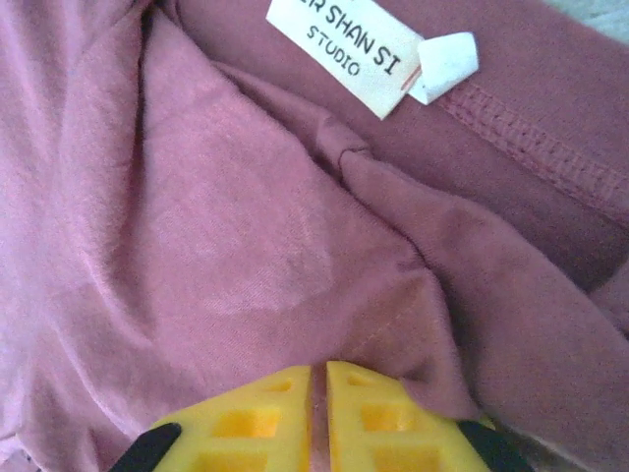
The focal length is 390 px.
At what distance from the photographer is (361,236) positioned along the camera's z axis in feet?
0.28

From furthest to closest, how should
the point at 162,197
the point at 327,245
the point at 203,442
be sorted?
1. the point at 162,197
2. the point at 327,245
3. the point at 203,442

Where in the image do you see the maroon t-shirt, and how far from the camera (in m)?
(198,247), 0.106 m

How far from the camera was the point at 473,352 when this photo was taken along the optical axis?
74 millimetres

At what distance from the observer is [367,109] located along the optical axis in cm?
8.7

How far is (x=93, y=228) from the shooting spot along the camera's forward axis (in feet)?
0.36

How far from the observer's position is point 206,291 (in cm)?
10.6

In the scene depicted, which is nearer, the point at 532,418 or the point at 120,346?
the point at 532,418

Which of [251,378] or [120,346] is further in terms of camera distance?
[120,346]

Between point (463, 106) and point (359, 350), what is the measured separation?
0.185 ft

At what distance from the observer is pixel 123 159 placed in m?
0.11

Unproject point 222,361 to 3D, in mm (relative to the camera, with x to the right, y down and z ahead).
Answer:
(-26, 35, 106)

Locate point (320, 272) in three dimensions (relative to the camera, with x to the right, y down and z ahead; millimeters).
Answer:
(1, 9, 90)

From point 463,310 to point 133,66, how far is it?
0.10 metres

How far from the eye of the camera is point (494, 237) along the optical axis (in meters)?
0.07

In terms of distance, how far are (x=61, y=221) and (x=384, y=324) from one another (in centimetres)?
10.5

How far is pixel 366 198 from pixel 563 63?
43 mm

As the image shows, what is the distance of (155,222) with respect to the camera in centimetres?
11.3
